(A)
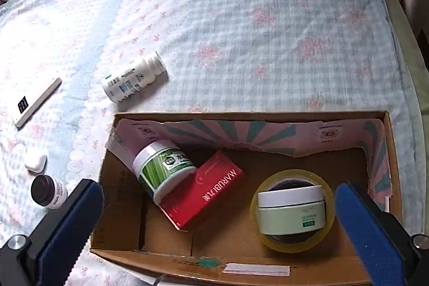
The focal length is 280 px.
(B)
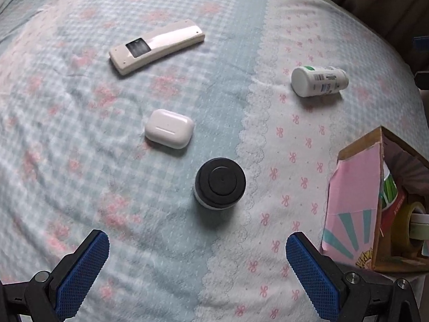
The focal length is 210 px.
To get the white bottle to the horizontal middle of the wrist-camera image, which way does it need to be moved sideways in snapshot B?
Left.
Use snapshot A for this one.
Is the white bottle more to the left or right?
Left.
